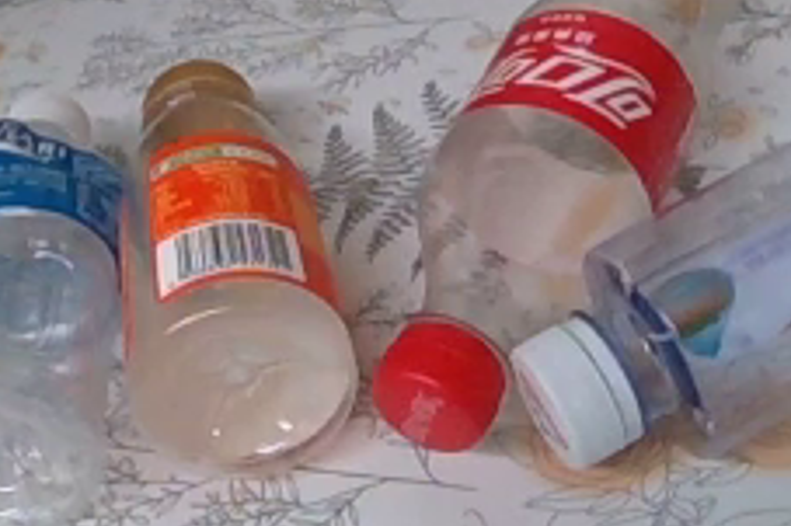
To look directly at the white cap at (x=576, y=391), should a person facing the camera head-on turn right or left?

Left

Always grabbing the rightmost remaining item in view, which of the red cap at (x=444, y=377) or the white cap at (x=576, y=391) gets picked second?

The red cap

